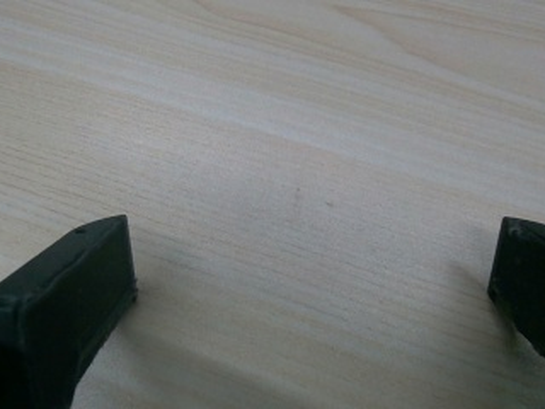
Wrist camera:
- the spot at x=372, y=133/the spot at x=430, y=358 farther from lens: spot at x=372, y=133
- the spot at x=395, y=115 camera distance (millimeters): 125
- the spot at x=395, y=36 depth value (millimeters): 142
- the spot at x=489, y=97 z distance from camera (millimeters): 128
